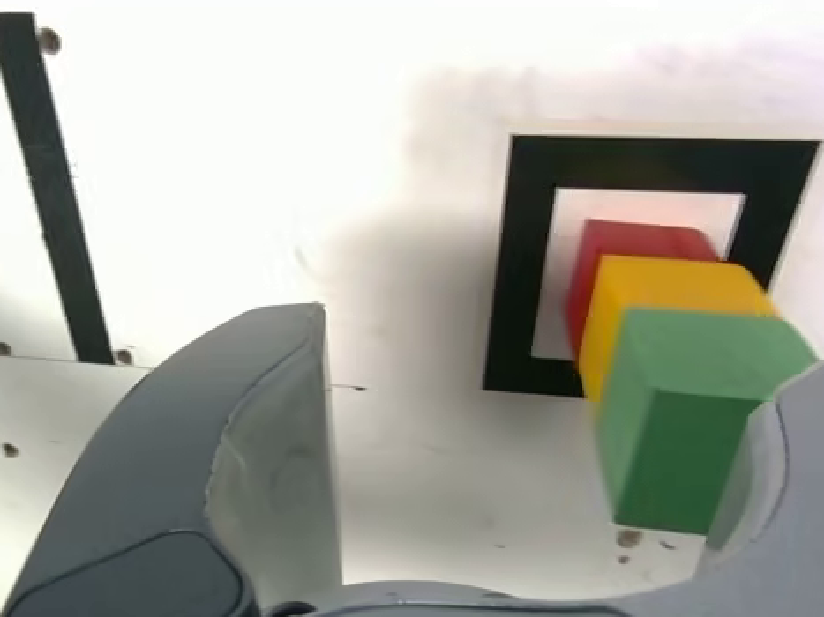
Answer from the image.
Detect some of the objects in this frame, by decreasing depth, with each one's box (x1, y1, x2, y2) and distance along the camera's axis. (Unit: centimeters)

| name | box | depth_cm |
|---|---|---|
| red cube | [565, 219, 720, 358] | 23.8 |
| yellow cube | [577, 256, 778, 404] | 19.6 |
| green cube | [596, 310, 817, 534] | 15.0 |

